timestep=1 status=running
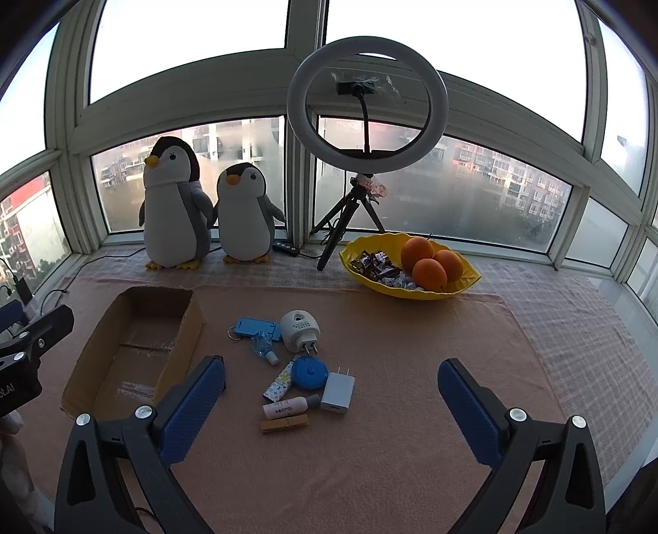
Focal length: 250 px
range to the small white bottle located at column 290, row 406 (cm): 28
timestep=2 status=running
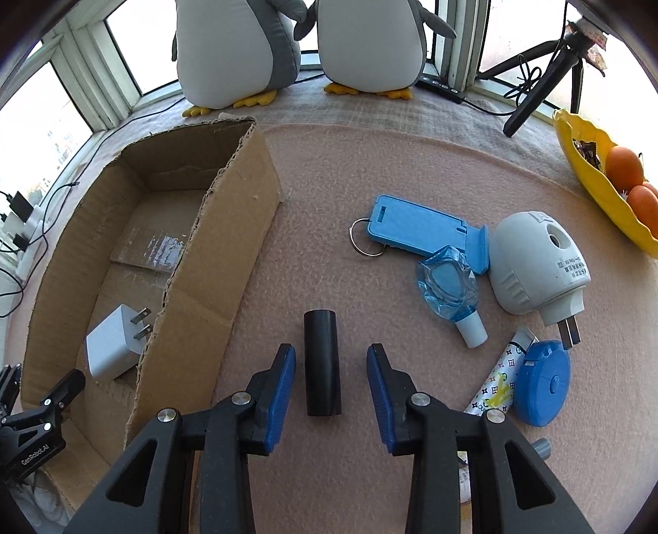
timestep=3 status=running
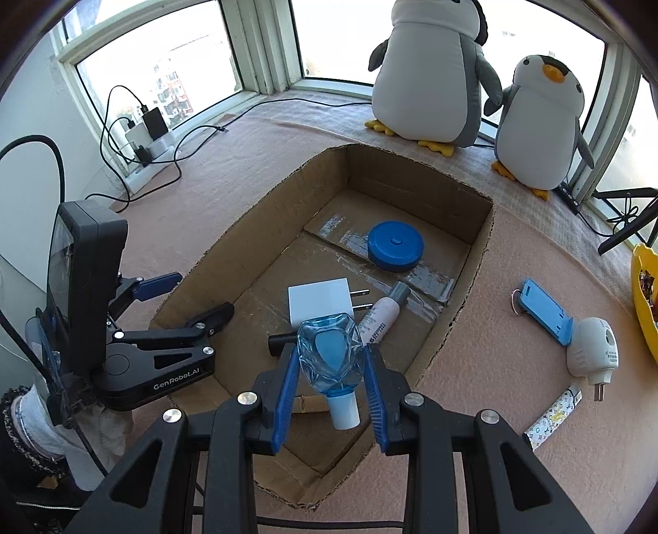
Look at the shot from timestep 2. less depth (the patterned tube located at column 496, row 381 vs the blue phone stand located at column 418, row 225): patterned tube
